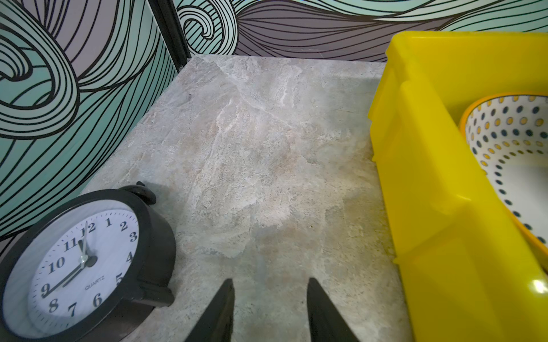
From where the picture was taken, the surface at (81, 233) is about 0.151m away.
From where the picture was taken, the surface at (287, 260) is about 0.164m away.
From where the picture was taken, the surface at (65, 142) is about 0.241m away.
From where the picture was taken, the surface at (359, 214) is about 0.184m away.
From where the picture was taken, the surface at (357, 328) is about 0.137m away.
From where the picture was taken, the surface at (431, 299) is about 0.109m away.
